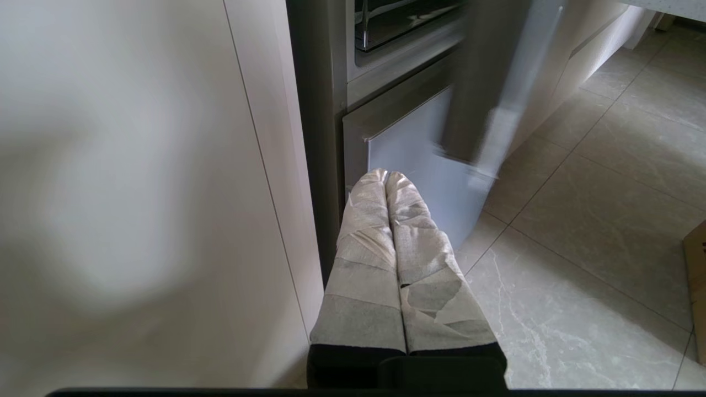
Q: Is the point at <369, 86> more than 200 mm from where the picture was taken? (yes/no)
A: yes
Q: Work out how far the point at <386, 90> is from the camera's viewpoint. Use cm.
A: 48.4
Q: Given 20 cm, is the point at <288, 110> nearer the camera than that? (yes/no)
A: no
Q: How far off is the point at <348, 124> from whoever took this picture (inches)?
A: 17.3
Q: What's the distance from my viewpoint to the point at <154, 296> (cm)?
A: 38.8
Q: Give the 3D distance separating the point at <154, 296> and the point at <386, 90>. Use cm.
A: 37.4
